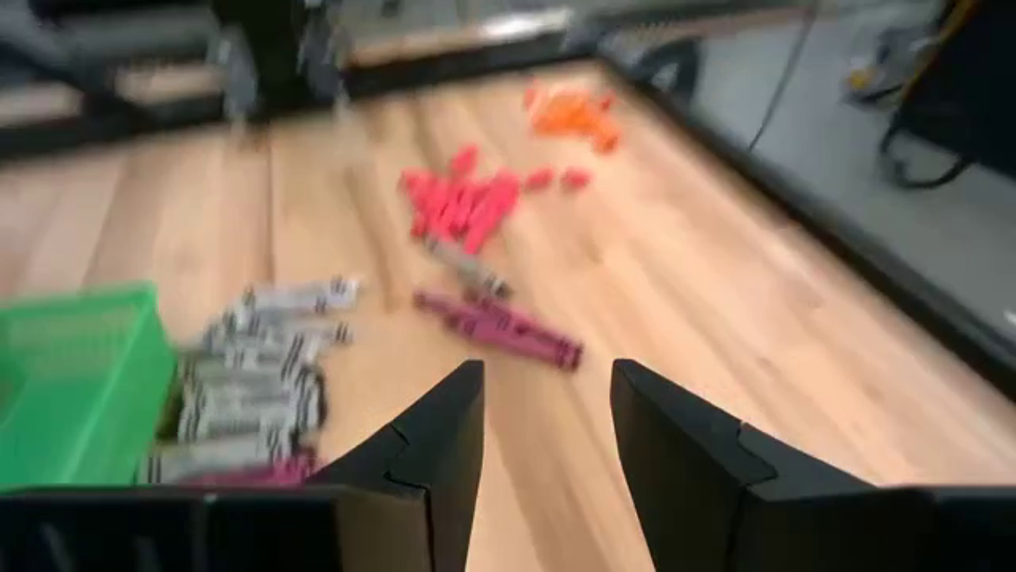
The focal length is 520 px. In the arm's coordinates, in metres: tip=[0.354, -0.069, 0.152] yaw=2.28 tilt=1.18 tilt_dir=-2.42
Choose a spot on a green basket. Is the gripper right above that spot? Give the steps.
Green basket: pixel (86, 351)
Spot straight below the gripper: below the image
Error right in the image: about -0.263 m
Error up in the image: about 0.130 m
Image right, in the arm's axes = (cos(yaw), sin(yaw)) = (cos(2.28), sin(2.28)) = (-0.651, 0.759)
Image up, in the arm's axes = (-sin(yaw), cos(yaw)) = (-0.759, -0.651)
Move = error right * image right + error up * image up = -0.263 * (-0.651, 0.759) + 0.130 * (-0.759, -0.651) = (0.073, -0.284) m
Target = tip + move = (0.354, -0.069) + (0.073, -0.284) = (0.427, -0.353) m
Distance to move = sqrt(0.073^2 + (-0.284)^2) = 0.293 m
Lined up (within 0.02 m)? 0.293 >= 0.02, so no
